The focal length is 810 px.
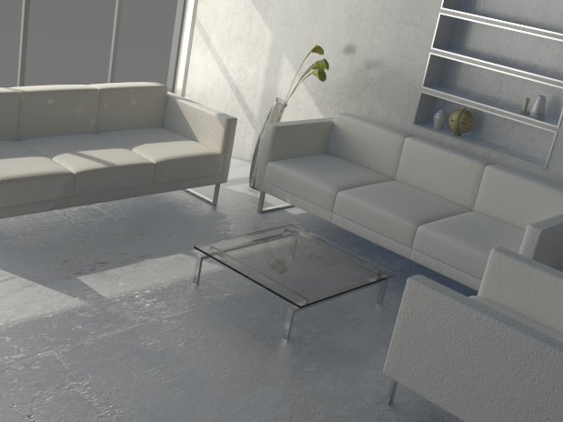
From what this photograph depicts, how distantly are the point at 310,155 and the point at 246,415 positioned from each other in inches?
102

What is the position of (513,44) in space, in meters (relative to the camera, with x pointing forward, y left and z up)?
(5.10, -1.42, 1.03)

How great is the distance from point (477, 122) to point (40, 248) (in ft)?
9.49

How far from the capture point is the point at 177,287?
4.05 metres

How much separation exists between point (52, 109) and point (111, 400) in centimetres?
229

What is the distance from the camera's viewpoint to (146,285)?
4.01 meters

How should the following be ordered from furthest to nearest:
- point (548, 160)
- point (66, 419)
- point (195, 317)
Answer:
point (548, 160) → point (195, 317) → point (66, 419)

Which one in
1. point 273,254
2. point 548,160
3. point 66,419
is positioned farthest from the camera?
point 548,160

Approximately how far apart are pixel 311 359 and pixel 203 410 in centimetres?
69

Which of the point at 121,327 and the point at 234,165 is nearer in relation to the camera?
the point at 121,327

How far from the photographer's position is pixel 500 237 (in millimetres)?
4492

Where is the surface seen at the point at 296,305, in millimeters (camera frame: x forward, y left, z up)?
(3696, -64, -430)

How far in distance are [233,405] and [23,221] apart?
1.95 m

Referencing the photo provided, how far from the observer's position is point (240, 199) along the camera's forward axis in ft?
18.0

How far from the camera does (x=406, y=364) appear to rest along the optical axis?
3.23 meters

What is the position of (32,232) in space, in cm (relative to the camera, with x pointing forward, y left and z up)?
(435, 137, -12)

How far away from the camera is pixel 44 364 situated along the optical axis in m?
3.18

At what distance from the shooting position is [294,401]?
328cm

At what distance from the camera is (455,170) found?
498 cm

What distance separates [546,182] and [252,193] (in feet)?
6.41

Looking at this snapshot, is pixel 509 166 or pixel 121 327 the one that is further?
pixel 509 166

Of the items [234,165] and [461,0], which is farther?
[234,165]

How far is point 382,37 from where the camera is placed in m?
5.46
